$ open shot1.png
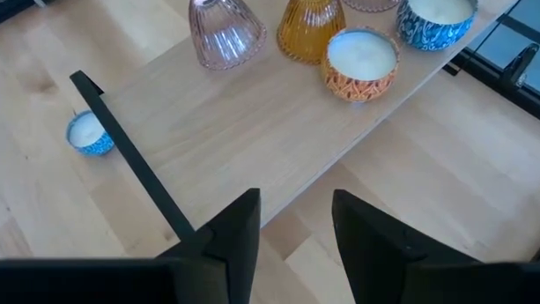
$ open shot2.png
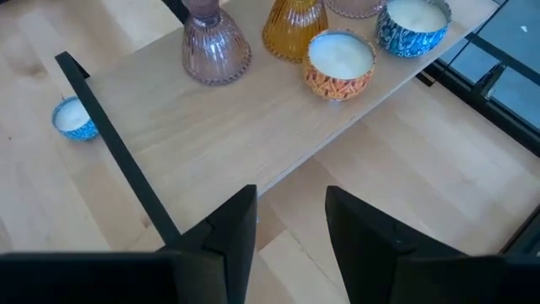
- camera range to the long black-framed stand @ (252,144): 9 inches
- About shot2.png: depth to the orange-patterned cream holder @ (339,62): 9 inches
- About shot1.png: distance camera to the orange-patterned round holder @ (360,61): 9 inches
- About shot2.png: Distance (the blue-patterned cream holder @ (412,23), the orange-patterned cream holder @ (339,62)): 3 inches
